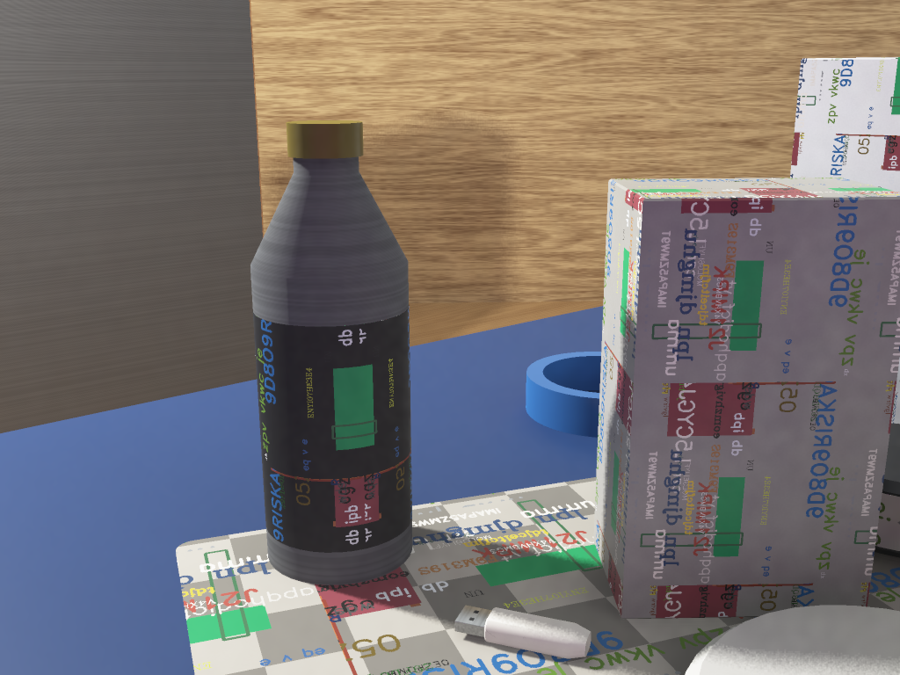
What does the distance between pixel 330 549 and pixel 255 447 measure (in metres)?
0.163

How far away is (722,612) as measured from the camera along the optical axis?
368 mm

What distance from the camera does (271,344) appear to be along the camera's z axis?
374 millimetres

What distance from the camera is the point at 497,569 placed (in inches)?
15.97

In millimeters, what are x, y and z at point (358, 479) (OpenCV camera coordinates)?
(-37, 57, 383)

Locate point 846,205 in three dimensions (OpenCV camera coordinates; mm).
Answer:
(136, -45, 326)

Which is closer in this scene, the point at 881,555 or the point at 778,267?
the point at 778,267

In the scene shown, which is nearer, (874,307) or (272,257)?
(874,307)

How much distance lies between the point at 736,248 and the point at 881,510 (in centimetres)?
15.8

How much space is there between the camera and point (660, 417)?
13.59 inches

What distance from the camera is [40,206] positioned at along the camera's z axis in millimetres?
1471

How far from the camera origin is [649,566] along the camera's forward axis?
36.2 cm

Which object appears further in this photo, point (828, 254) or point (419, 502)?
point (419, 502)

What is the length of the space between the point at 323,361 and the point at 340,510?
0.063m

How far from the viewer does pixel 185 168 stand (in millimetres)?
1599

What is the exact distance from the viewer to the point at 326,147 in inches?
14.26

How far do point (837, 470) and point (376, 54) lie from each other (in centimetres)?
346.3
